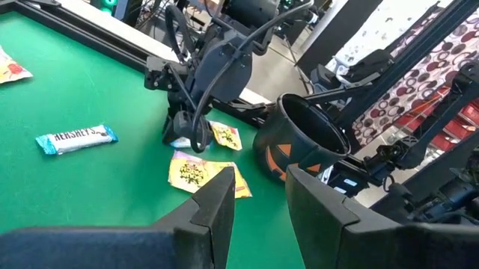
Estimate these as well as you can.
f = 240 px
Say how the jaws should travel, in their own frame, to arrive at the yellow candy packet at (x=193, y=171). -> 89 mm to the left / 134 mm down / 257 mm forward
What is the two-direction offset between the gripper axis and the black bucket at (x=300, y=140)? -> 90 mm to the right / 92 mm down
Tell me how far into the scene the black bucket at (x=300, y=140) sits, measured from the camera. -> about 413 mm
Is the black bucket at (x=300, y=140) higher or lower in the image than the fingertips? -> higher
